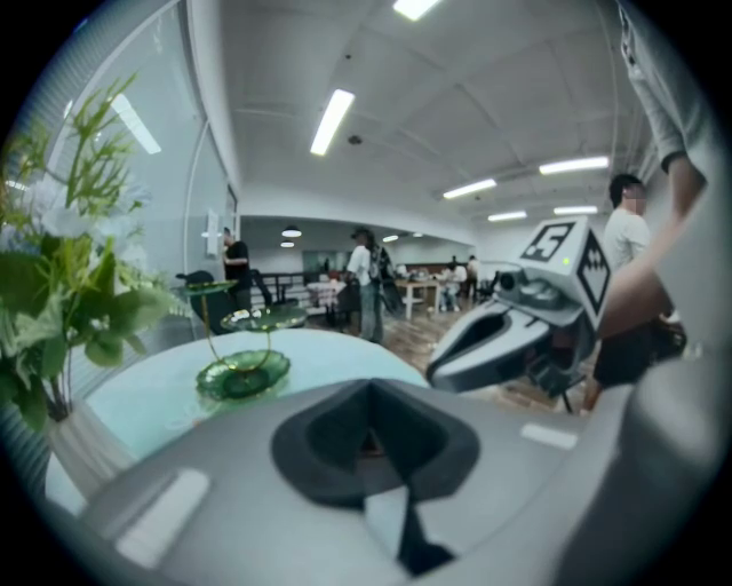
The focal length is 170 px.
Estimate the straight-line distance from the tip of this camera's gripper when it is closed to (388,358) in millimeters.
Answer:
458

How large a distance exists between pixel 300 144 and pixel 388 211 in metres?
2.55

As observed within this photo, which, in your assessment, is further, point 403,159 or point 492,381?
point 403,159

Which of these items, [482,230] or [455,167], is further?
[482,230]

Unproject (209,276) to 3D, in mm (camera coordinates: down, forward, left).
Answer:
(-119, 1002, 1151)

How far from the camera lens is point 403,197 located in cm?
430.1

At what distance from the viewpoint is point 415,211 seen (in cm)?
456.8

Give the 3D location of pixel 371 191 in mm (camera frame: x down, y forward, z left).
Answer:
(-2473, 3871, -89)

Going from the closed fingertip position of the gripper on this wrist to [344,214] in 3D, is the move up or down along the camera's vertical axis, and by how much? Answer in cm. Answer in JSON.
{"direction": "up", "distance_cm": 182.6}

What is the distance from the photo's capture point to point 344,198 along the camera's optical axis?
362.1cm

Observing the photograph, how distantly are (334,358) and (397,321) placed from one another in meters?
3.04

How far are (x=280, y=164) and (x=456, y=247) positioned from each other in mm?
6183

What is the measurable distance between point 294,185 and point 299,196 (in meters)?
0.24

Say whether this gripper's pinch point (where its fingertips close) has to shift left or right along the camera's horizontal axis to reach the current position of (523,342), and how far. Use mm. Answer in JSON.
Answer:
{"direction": "right", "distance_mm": 102}

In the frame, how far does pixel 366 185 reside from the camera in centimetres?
378.5

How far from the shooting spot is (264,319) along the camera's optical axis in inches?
15.90

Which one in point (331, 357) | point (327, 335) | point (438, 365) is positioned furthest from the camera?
point (327, 335)

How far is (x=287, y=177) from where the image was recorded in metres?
2.96

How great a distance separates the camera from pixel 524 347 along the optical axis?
0.09 metres

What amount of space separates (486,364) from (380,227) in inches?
179.32

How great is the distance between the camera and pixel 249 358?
0.45 m

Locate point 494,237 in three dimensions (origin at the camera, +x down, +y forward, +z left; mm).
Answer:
(-1975, 5208, -4540)

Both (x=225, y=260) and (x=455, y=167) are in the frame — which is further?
(x=455, y=167)

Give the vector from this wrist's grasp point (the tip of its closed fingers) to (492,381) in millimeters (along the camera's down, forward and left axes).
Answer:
(12, -7, -84)

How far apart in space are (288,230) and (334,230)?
4.959 ft

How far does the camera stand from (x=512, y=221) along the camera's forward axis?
15.048 feet

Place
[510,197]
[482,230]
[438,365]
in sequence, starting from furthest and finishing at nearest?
[482,230], [510,197], [438,365]
